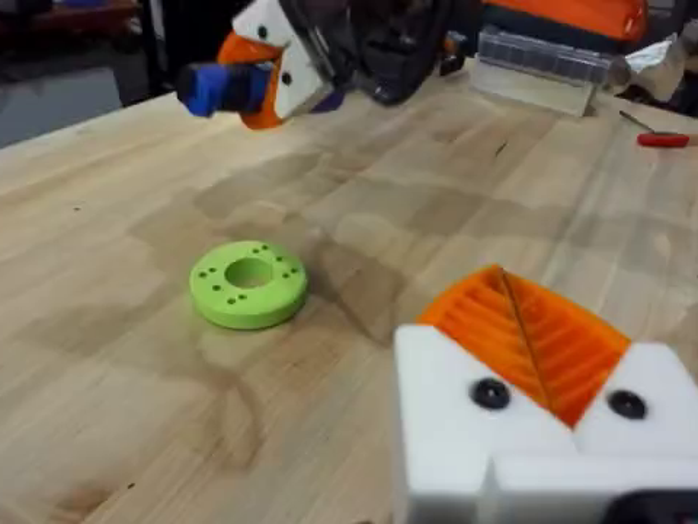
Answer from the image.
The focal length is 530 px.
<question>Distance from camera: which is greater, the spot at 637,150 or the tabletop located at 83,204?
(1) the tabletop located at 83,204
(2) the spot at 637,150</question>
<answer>(2) the spot at 637,150</answer>
